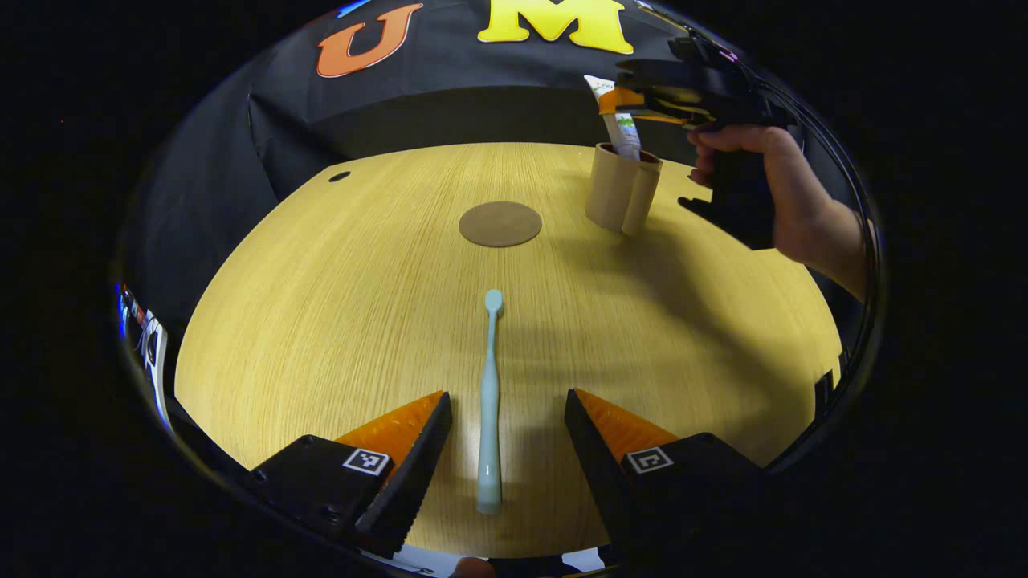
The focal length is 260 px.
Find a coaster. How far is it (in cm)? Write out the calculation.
Position in the image: (500, 223)
Edge pixels: (458, 224), (542, 224)
Span in the image = 542 - 458 = 84 px
True span ~ 9.9 cm
Depth = focal length * true span / span in the image = 260 * 9.9 / 84 = 30.6 cm
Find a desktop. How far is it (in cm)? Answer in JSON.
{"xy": [321, 321], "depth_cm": 20.0}
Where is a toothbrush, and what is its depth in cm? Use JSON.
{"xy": [490, 401], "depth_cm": 15.5}
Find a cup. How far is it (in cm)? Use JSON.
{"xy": [622, 189], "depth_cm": 24.1}
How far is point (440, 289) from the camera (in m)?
0.227
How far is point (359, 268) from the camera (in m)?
0.246
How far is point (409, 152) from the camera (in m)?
0.509
